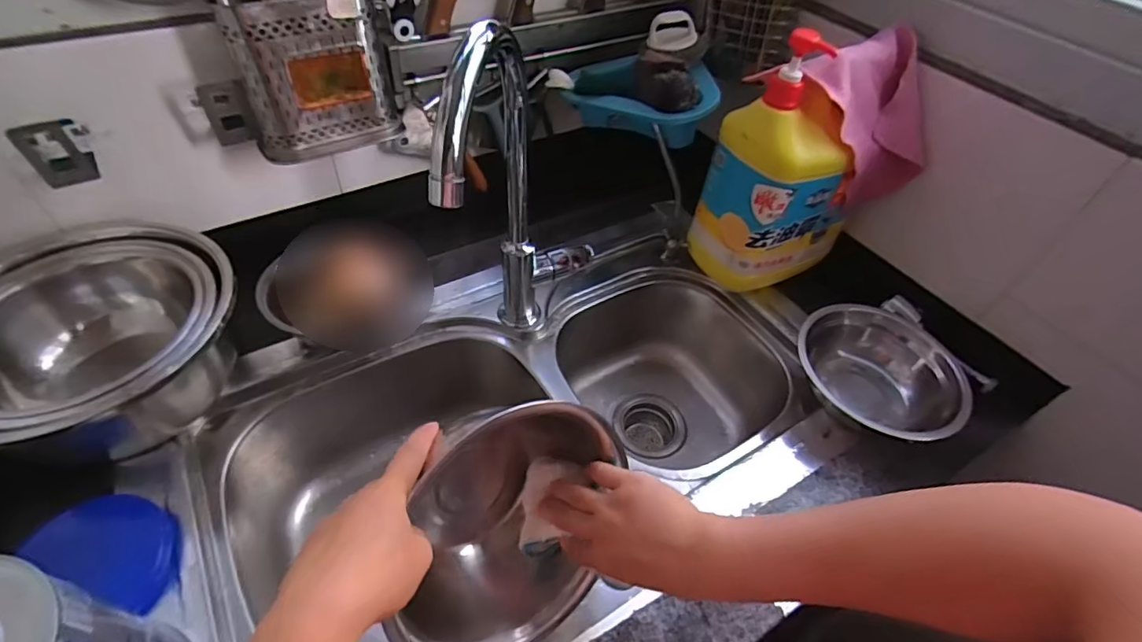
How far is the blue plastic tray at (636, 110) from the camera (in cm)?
70.0
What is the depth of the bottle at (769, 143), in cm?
66.4
